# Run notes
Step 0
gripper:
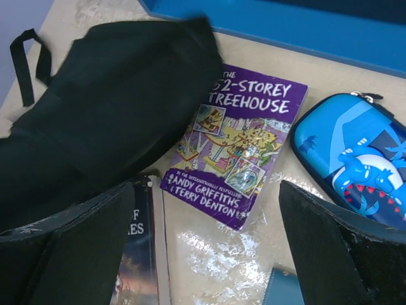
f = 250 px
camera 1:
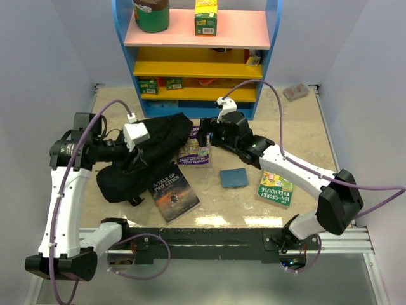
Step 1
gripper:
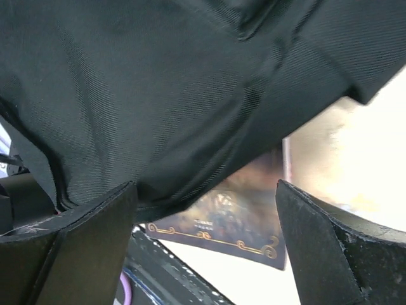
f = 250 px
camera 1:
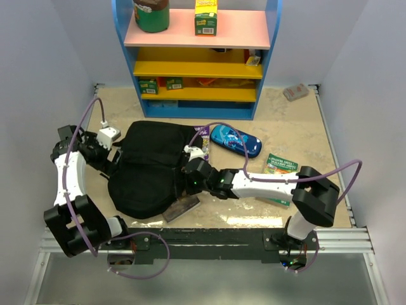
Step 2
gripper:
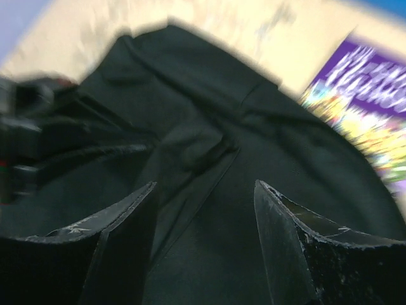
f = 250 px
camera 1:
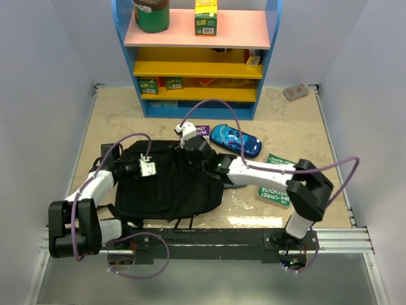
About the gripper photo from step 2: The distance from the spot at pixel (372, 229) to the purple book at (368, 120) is 9.9cm.
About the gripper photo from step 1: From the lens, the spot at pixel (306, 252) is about 10.2cm away.
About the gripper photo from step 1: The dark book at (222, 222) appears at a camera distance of 20.9cm.
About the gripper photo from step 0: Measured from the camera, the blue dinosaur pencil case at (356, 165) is 25.4cm away.
